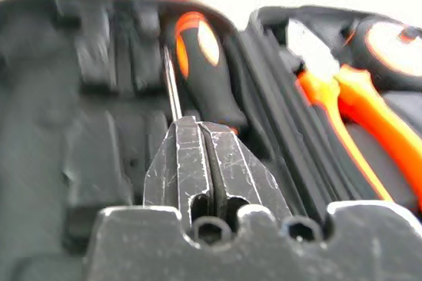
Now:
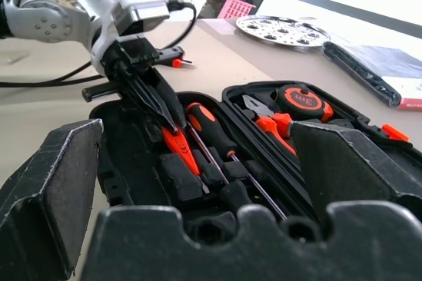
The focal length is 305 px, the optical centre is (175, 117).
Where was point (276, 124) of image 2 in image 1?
[338, 91]
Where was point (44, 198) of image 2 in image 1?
on the gripper
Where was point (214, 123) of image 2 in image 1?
[216, 66]
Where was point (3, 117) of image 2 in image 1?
out of view
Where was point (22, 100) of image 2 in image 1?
out of view
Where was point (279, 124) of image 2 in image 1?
[345, 92]
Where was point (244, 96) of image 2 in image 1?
[292, 21]
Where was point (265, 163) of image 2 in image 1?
[291, 177]
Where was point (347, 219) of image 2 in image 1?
on the gripper
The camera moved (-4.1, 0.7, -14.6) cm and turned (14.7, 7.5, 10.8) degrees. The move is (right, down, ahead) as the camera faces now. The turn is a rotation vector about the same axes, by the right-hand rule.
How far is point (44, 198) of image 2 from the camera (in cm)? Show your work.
Match in image 1: it moves with the camera, so can't triangulate
Depth by eye ≈ 5.8 cm
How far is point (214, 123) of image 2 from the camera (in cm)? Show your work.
Match in image 1: (216, 66)
Lens distortion: small
With the camera's turn undone = (216, 66) rotated by (-14.7, -7.5, -10.8) degrees = (173, 142)
Parallax in x = 173 - 214 = -41 px
Pixels from centre = 173 - 175 = -2 px
Depth = (focal length * move right - pixels from centre * move ahead) / parallax = (305 * (-4.1) - (-2) * (-14.6)) / (-41) = (-1250.5 - 29.2) / (-41) = -1279.7 / (-41) = 31.2 cm
